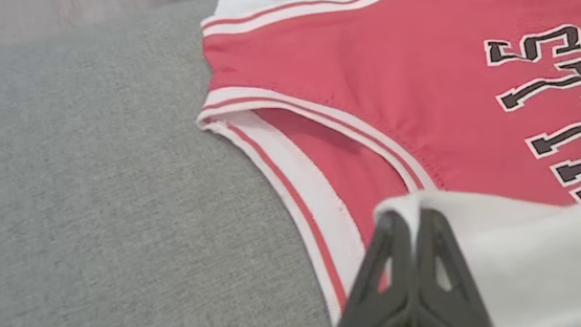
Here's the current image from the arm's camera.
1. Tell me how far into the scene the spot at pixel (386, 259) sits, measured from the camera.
approximately 0.088 m
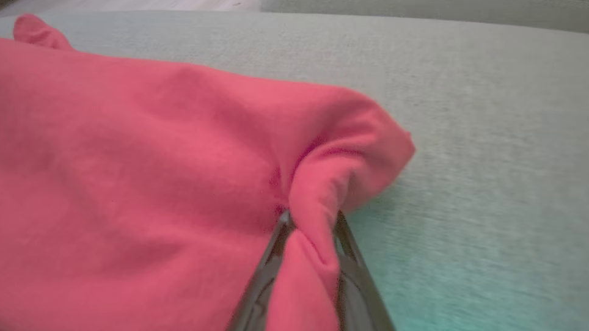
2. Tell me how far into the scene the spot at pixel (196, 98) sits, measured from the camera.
approximately 0.109 m
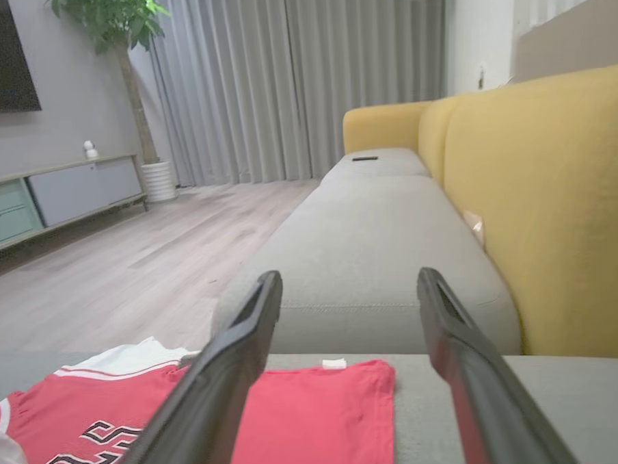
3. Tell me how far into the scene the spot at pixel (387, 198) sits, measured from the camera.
approximately 1.086 m
